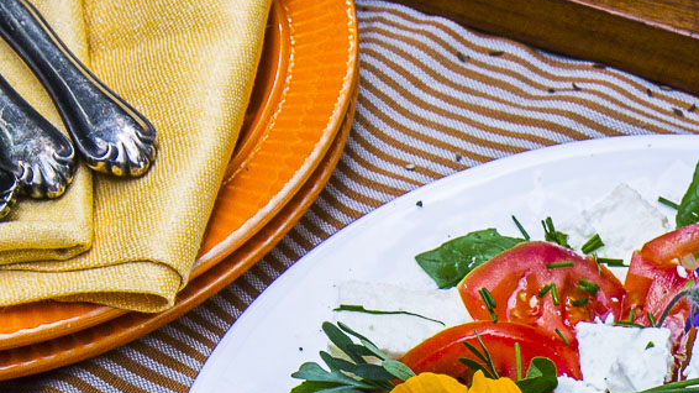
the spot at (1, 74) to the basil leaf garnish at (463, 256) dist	16 cm
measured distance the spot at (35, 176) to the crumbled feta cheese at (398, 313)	12 cm
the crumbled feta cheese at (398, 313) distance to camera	60 cm
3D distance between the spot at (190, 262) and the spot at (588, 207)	12 cm
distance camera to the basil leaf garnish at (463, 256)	63 cm
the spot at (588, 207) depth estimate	65 cm
